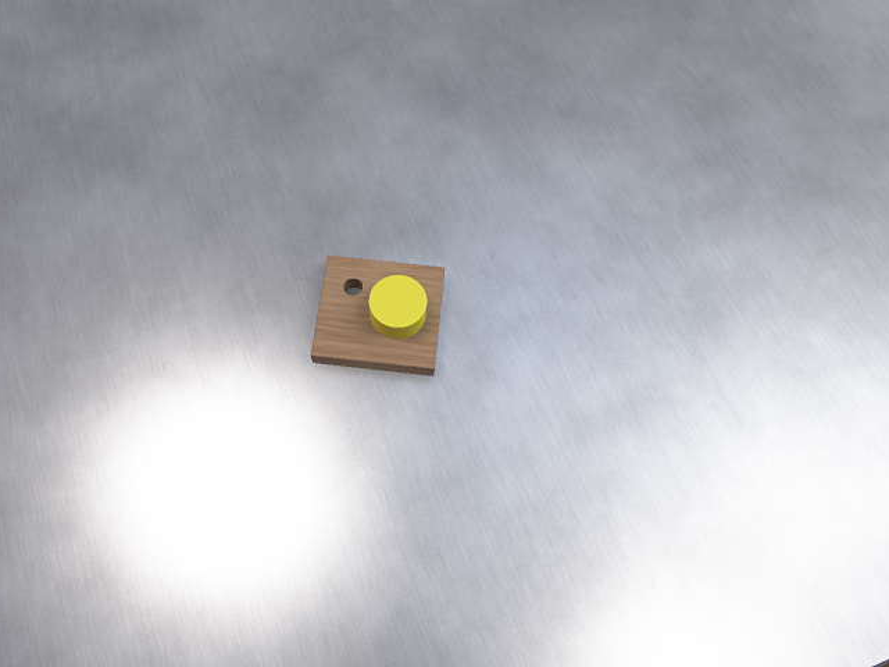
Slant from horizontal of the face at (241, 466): 0°
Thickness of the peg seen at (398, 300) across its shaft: 28 millimeters
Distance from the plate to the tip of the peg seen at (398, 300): 14 millimeters
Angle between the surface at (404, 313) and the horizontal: 0°
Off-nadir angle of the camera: 23°
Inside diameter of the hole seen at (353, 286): 10 millimeters
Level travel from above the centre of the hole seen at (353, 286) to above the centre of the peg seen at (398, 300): 27 millimeters
